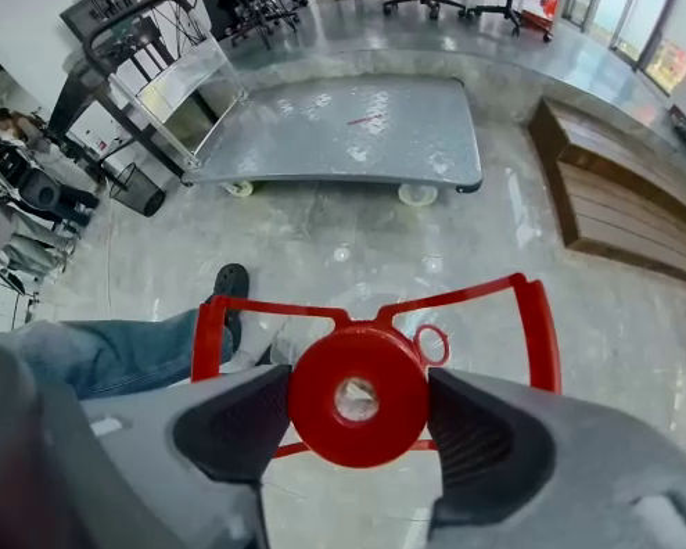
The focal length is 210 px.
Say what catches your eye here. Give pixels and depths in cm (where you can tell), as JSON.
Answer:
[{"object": "wooden pallet", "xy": [625, 207]}, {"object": "marble floor", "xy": [578, 379]}, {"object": "flatbed cart", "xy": [326, 131], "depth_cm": 60.5}, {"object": "red carry handle", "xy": [542, 322]}, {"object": "water jug", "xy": [358, 354]}]

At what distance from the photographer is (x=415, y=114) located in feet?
1.838

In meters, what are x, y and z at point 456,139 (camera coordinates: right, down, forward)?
(0.334, -0.399, 0.499)

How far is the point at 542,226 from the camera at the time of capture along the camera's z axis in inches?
21.54

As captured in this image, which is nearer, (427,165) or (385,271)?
(427,165)

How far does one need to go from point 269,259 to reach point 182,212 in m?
0.670

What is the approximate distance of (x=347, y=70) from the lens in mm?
702

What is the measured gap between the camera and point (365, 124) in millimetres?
582

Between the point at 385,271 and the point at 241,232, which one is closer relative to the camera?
the point at 385,271

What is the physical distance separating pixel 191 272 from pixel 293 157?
0.629m

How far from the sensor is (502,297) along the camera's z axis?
52.3cm

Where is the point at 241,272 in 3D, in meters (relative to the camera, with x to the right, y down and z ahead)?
(-0.337, -0.005, 0.664)

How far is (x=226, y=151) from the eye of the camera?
2.269ft

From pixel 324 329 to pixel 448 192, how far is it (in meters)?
0.621

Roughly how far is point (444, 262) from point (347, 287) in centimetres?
30.5

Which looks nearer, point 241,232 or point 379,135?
point 379,135

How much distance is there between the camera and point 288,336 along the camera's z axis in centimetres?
62.4

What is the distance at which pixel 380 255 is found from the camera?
2.094 feet
